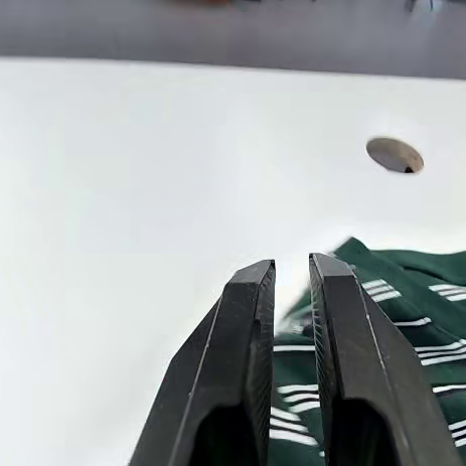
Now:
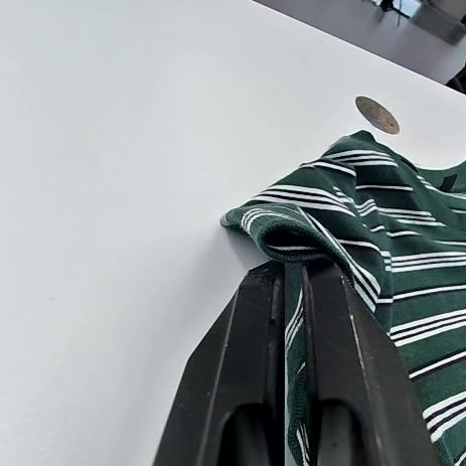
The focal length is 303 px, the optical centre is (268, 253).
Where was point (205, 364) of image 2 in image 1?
on the gripper
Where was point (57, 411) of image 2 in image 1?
out of view
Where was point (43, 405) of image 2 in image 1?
out of view
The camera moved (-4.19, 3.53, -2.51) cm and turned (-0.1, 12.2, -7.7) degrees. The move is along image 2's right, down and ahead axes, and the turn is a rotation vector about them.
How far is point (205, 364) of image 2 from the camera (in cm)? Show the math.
Match in image 1: it moves with the camera, so can't triangulate
Depth by eye ~ 6.1 cm
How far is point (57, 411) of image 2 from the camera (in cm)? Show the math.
Match in image 1: out of view, so can't triangulate
Depth by eye ~ 10.5 cm
